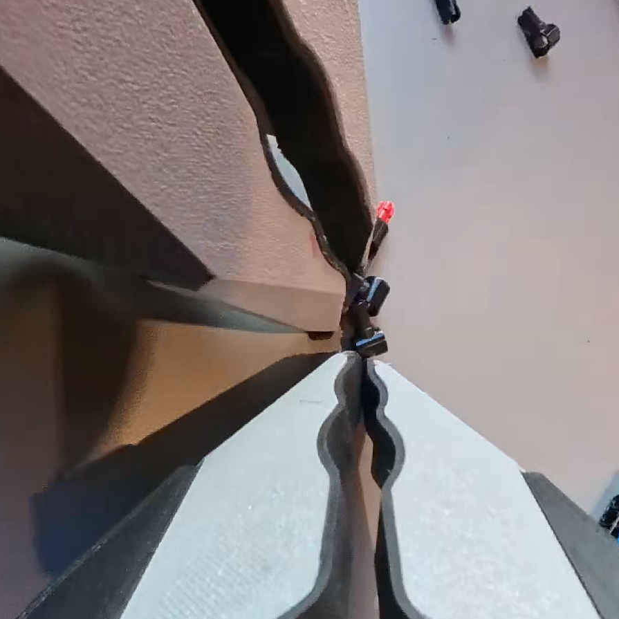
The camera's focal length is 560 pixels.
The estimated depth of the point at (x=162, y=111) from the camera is 77 millimetres.
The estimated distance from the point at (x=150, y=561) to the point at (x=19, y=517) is 53 millimetres.
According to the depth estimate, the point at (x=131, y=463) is 124 millimetres from the camera.
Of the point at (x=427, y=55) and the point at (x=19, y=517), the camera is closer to the point at (x=19, y=517).
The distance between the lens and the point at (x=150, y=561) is 75 millimetres.
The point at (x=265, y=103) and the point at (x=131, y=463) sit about 80 millimetres from each other.
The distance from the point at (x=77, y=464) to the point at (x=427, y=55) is 159 millimetres.
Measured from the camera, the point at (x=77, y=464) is 120 millimetres away.
